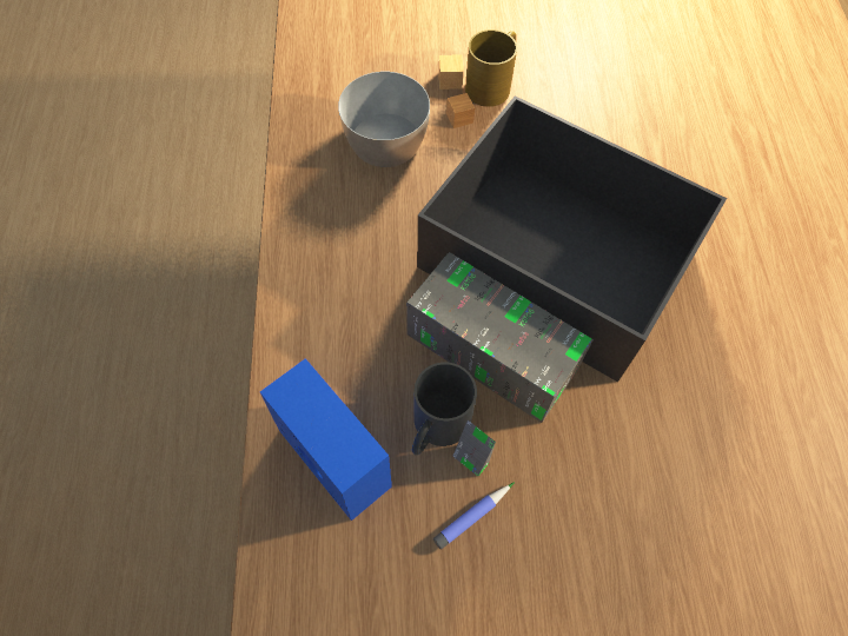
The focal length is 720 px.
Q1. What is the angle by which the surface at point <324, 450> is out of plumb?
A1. ~90°.

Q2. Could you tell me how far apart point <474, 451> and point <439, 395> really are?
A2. ~109 millimetres.

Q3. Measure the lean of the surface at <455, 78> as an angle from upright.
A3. ~1°.

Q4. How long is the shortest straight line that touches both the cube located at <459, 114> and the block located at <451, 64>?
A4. ~45 millimetres.

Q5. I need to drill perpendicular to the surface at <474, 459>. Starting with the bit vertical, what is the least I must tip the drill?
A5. ~77°.

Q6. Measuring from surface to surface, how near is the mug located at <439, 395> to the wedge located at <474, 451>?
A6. ~6 millimetres.

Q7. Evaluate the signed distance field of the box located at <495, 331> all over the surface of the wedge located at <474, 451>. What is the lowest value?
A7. ~87 millimetres.

